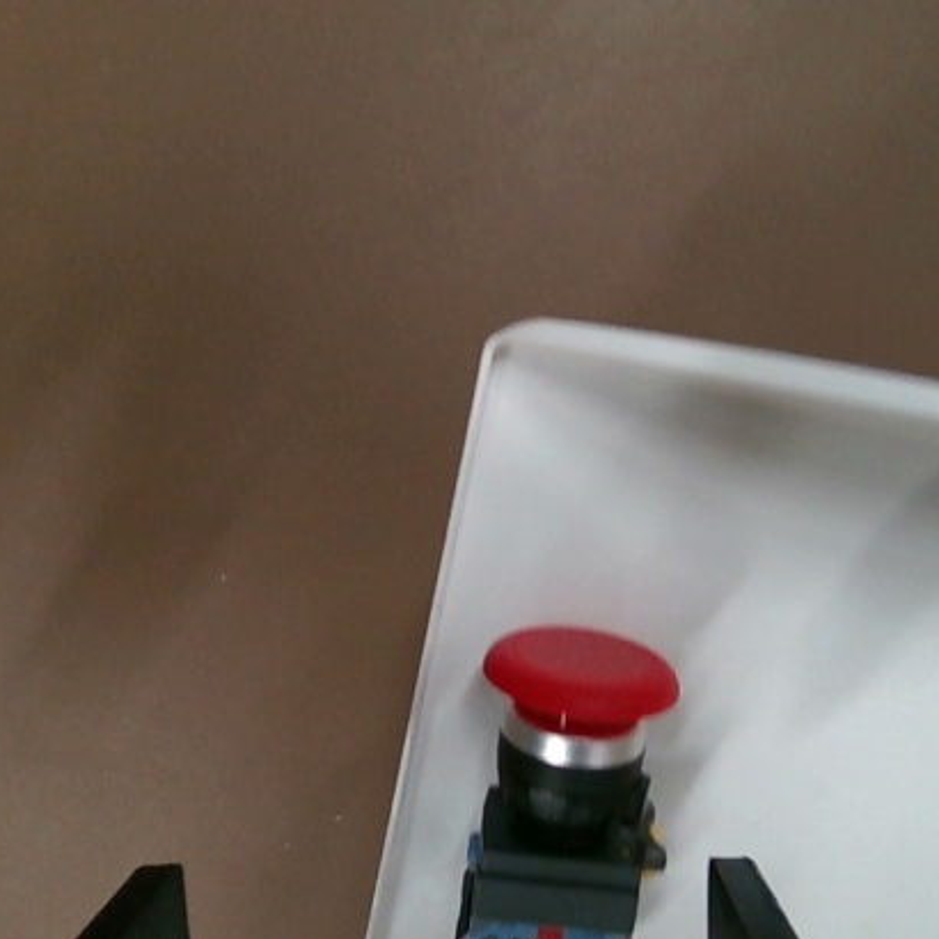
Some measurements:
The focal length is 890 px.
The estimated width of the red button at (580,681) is 2.2 centimeters.
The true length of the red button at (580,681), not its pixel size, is 3.9 centimeters.
